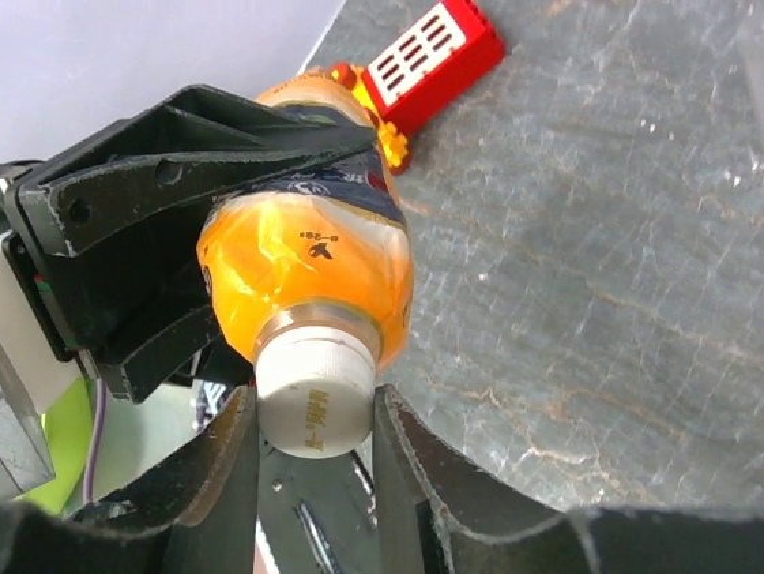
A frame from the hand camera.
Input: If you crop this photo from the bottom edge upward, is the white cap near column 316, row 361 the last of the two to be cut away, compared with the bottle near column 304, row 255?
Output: No.
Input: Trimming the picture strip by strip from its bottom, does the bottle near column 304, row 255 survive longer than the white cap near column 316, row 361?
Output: Yes.
